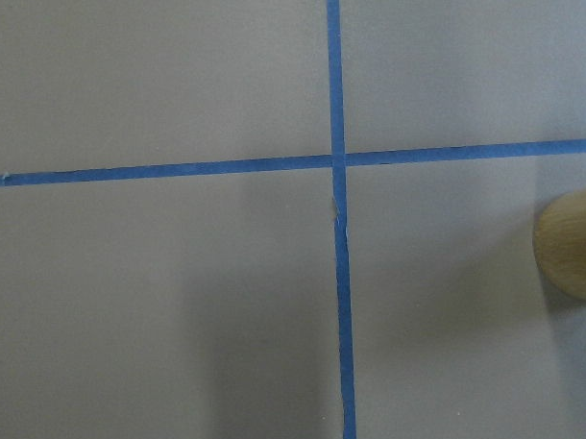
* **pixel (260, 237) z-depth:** 35.2 centimeters
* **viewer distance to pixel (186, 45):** 36.9 centimeters
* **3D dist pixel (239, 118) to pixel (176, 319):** 16.9 centimeters
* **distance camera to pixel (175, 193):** 36.3 centimeters
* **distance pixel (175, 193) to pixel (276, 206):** 8.4 centimeters
